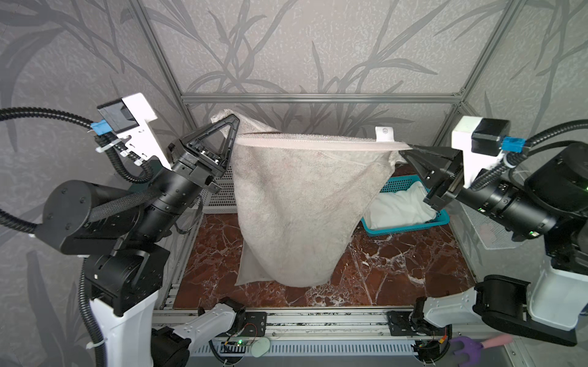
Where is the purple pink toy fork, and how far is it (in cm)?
(473, 347), 71.7 cm
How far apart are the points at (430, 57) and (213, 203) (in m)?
1.112
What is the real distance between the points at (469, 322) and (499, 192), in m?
0.423
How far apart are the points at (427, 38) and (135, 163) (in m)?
0.981
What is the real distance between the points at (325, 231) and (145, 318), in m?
0.418
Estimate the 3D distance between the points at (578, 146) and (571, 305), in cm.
27.9
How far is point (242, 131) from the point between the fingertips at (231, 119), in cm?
2.3
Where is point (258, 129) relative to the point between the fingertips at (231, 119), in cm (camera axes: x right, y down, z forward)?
3.6, 0.9, 2.3
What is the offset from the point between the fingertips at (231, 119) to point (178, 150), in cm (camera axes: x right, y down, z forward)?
-4.7, 5.3, -5.2
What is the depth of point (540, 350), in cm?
67.3
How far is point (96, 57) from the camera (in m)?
0.610
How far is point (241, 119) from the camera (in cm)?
33.3
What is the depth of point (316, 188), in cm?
49.1
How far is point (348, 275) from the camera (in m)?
0.866
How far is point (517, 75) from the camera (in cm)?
74.1
